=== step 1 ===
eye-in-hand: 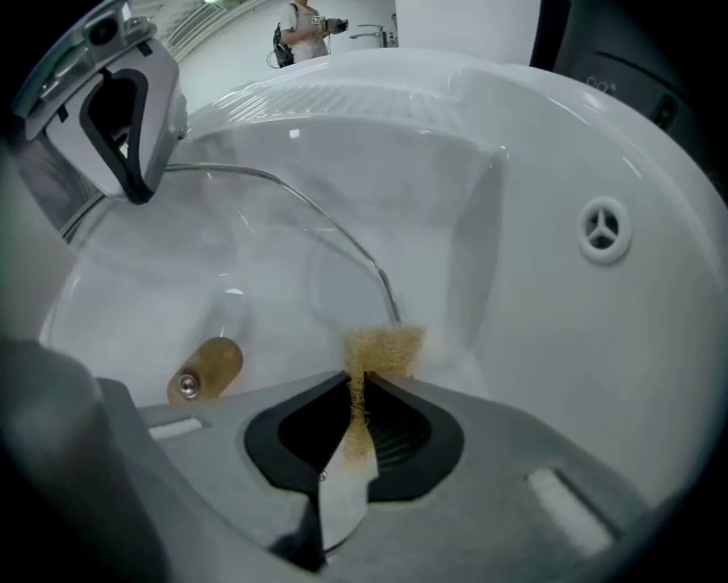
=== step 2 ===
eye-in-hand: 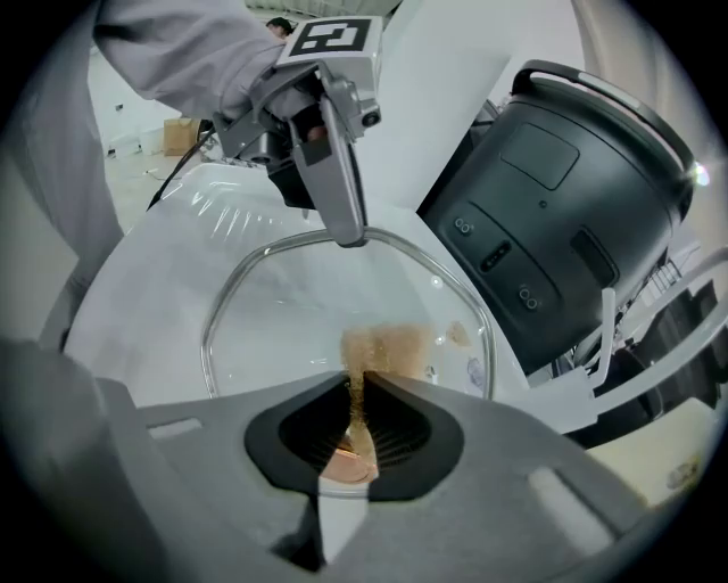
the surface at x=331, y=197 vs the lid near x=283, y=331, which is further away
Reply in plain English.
The lid near x=283, y=331, it's more distant.

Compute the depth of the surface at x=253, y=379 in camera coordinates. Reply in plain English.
It's about 0.147 m away.

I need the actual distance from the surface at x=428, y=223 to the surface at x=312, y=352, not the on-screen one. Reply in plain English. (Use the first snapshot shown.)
They're about 0.156 m apart.

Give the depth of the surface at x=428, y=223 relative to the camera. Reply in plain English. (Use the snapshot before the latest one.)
Roughly 0.148 m from the viewpoint.

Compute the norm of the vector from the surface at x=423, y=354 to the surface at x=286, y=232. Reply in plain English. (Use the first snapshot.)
Close to 0.172 m.

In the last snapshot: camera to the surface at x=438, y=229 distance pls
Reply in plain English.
I'd say 0.464 m.

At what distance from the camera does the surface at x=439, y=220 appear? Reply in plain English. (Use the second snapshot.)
About 0.460 m.

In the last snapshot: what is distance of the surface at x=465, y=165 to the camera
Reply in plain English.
0.376 m, roughly.

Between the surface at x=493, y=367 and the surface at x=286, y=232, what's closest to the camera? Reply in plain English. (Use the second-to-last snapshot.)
The surface at x=493, y=367, by the look of it.

